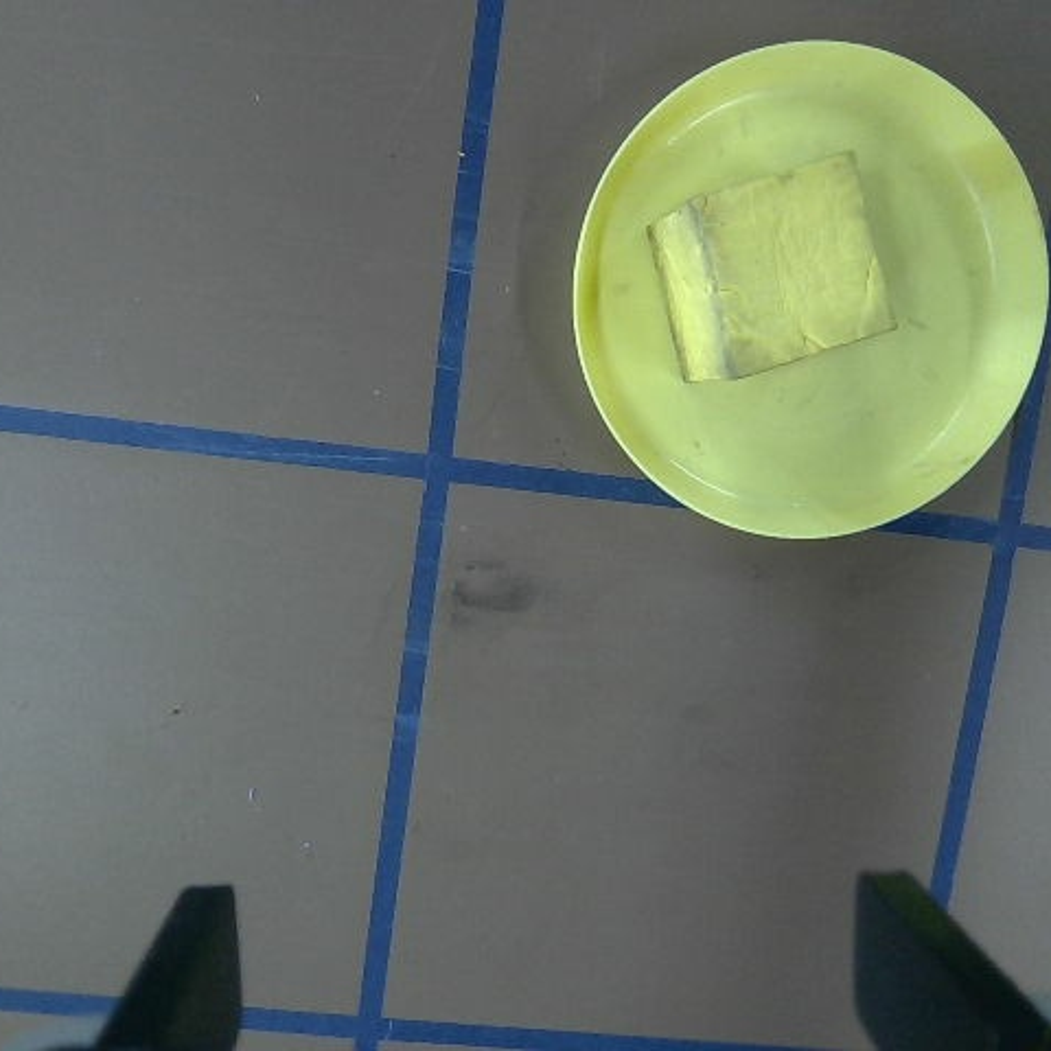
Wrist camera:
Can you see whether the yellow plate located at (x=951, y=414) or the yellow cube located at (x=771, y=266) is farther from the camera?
the yellow plate
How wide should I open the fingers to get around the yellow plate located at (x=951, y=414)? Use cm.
18.5 centimeters
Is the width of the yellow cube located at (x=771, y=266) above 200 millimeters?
no
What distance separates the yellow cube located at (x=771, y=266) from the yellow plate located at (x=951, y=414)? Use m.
0.122 meters
